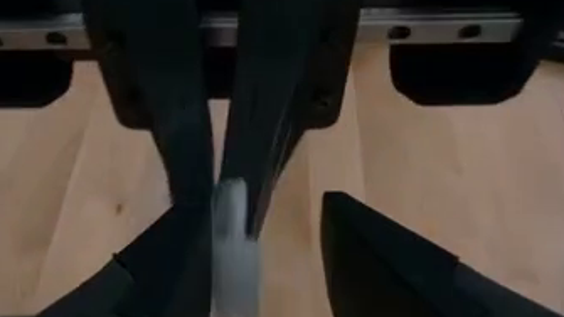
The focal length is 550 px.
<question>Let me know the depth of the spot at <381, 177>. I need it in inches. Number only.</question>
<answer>17.3</answer>
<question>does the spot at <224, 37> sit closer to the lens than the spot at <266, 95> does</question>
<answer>no</answer>
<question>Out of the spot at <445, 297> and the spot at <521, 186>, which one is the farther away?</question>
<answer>spot at <521, 186></answer>
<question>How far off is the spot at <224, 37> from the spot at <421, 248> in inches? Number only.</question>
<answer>3.5</answer>
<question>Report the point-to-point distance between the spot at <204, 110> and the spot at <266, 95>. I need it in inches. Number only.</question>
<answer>0.6</answer>
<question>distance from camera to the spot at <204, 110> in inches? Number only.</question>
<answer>5.0</answer>
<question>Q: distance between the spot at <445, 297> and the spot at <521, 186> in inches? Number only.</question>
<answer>17.2</answer>
